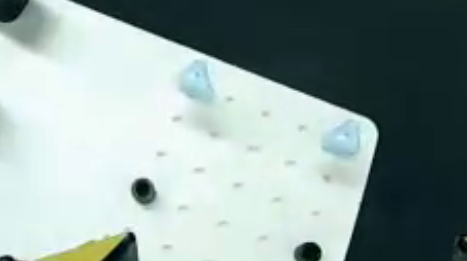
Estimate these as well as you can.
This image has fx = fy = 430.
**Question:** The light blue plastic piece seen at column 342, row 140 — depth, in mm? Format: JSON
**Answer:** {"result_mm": 188}

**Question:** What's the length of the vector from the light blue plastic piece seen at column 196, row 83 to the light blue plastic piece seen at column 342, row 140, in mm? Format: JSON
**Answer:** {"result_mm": 68}

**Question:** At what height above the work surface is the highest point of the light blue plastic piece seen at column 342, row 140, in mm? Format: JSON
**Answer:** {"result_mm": 42}

